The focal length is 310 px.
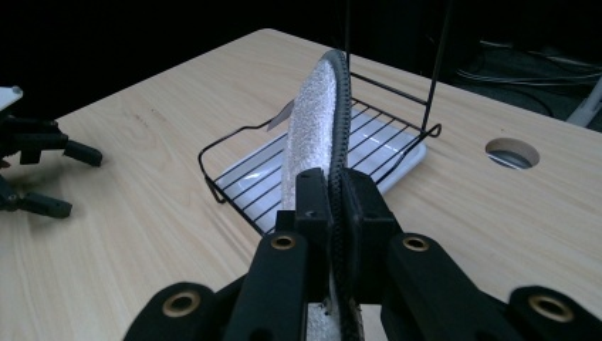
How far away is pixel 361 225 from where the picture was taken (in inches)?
2.91

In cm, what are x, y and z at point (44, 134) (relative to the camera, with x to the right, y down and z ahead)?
(-30.0, -4.2, 35.9)

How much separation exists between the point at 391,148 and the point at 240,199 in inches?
6.30

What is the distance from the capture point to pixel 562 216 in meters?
0.260

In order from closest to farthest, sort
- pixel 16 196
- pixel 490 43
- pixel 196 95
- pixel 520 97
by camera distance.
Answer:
pixel 16 196 < pixel 196 95 < pixel 520 97 < pixel 490 43

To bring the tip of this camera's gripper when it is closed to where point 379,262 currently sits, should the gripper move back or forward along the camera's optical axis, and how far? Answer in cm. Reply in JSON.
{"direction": "back", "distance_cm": 3.7}

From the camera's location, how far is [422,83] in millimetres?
430

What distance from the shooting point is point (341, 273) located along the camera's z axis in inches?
3.29

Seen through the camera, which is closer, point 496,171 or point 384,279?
point 384,279

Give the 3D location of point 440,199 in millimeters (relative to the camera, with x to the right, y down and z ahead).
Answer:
(132, 28, 289)

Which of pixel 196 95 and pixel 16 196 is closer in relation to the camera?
pixel 16 196

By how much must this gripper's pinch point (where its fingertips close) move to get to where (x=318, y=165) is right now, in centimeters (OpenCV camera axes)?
(-0.2, -0.8, 0.0)

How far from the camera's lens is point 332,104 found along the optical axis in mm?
123

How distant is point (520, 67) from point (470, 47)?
26.2 centimetres

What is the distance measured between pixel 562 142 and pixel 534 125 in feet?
0.112

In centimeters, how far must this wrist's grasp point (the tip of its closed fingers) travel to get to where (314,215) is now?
3.6

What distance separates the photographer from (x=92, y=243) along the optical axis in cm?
31.0

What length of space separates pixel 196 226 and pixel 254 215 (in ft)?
0.215

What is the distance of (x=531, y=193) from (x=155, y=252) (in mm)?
354

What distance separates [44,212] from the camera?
0.317m

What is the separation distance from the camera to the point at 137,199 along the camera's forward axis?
0.344 metres

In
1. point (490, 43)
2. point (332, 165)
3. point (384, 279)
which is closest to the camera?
point (384, 279)

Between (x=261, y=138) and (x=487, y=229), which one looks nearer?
(x=487, y=229)

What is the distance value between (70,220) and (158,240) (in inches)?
4.71

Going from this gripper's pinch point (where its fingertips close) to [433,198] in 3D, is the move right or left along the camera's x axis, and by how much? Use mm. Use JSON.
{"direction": "right", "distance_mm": 117}

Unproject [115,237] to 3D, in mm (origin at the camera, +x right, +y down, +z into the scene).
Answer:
(-187, 69, 310)

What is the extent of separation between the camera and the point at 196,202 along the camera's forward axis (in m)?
0.329
